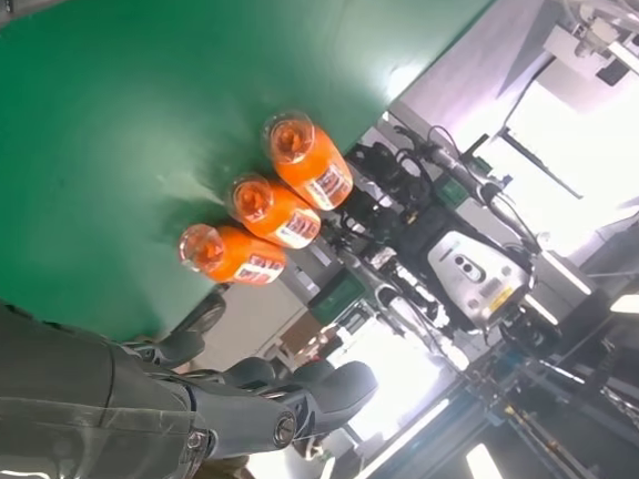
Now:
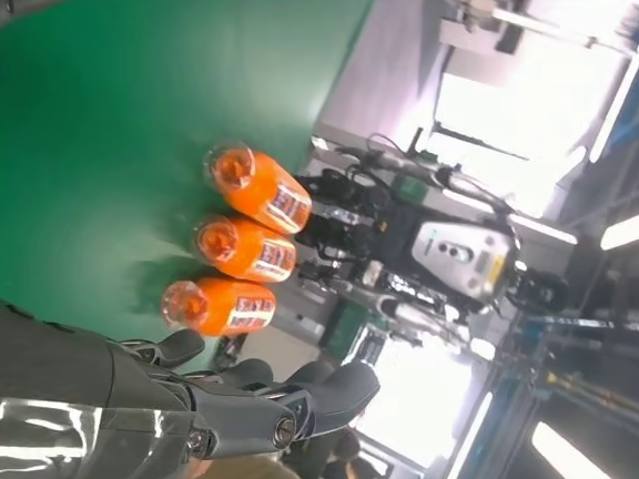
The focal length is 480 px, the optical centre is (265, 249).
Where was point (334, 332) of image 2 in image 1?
[327, 297]
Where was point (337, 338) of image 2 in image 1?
[328, 304]
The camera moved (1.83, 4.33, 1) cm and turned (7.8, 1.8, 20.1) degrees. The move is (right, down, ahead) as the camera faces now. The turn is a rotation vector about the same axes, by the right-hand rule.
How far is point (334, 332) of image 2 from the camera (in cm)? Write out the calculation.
Same point in image 1: (327, 297)
Lens distortion: small
Without the rotation = (327, 297) rotated by (-7.8, -1.8, -20.1) degrees = (337, 340)
Disparity in y = 340 - 332 = 8 px, too small to triangulate
Estimated depth: about 270.4 cm
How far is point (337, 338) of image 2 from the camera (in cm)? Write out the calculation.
Same point in image 1: (328, 304)
Lens distortion: small
Without the rotation = (328, 304) rotated by (-7.8, -1.8, -20.1) degrees = (341, 347)
Disparity in y = 347 - 338 = 9 px, too small to triangulate
Estimated depth: about 271.5 cm
